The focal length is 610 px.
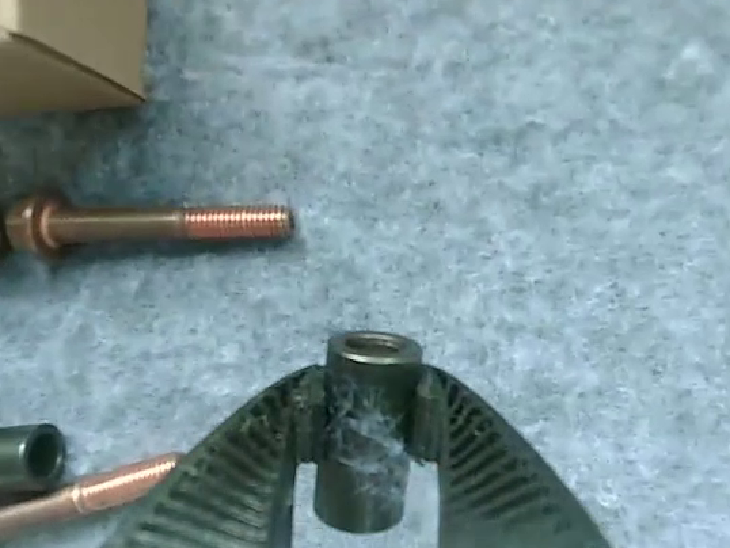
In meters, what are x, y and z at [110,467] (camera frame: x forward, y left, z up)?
(0.179, 0.072, -0.055)

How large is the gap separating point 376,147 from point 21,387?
0.12 metres

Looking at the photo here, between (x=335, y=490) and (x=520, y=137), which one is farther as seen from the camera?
(x=520, y=137)

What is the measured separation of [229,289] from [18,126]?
78mm

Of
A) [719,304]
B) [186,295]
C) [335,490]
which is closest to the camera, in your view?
[335,490]

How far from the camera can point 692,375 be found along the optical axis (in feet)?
0.49

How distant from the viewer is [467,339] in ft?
0.52

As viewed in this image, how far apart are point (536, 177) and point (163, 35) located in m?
0.11

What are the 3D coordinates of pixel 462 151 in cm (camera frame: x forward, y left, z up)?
(15.9, -2.5, 3.2)

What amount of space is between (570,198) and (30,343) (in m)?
0.16

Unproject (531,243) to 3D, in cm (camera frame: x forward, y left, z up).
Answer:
(15.6, -4.3, 0.8)

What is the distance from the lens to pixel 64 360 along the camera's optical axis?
181 millimetres

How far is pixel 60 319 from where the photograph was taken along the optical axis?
18.1 centimetres

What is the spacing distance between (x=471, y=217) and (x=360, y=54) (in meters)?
0.05

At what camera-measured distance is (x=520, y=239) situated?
157mm

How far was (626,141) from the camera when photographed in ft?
0.50

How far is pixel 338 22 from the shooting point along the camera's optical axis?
0.16 m

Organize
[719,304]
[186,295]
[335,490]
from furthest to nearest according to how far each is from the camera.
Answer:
1. [186,295]
2. [719,304]
3. [335,490]

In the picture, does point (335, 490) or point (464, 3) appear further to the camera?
point (464, 3)

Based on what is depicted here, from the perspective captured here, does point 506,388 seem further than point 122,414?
No

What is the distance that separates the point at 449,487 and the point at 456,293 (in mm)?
73

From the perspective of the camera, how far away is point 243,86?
0.556 feet

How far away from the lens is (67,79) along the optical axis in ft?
0.48
